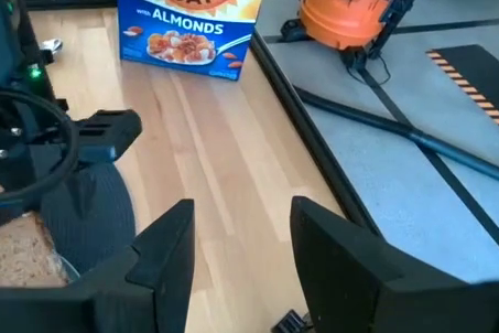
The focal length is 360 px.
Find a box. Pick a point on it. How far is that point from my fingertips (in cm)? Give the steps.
Where the fingertips would meet: pixel (235, 218), depth: about 10.9 cm
Box: pixel (188, 2), depth: about 47.6 cm
Forward = object depth - fingertip depth = 47.6 - 10.9 = 36.7 cm
Right of the fingertips: about -2.6 cm
Down from the fingertips: about -22.3 cm
Total distance = sqrt(forward^2 + right^2 + down^2) = sqrt(36.7^2 + (-2.6)^2 + (-22.3)^2) = 43.0 cm
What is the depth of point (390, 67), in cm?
213.8
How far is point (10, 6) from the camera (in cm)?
18.6
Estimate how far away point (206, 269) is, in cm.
39.5
